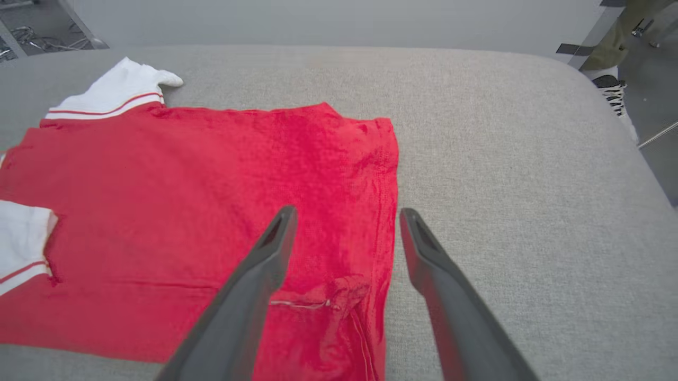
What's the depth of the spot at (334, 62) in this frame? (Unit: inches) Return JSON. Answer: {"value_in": 14.1}
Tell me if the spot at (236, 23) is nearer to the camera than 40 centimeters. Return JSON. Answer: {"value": false}
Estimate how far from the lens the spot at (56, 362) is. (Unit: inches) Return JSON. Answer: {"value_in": 7.7}
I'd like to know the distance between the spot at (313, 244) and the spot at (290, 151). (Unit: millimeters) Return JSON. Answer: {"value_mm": 100}
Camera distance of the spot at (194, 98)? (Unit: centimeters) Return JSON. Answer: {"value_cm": 32.0}
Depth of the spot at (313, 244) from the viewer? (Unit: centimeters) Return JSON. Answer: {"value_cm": 21.7}
